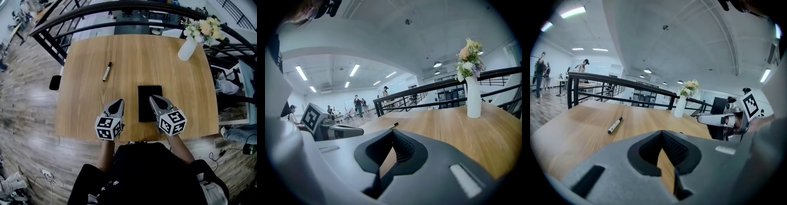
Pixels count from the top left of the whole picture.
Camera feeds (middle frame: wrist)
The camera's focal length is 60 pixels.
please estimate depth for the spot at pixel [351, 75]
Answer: Around 3.017 m
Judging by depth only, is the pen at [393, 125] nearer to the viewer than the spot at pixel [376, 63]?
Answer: Yes
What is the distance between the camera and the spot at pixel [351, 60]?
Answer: Around 2.623 m
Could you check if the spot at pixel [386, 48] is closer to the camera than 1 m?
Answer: No
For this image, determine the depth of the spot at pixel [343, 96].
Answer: Around 4.531 m
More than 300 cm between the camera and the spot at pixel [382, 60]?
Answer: No
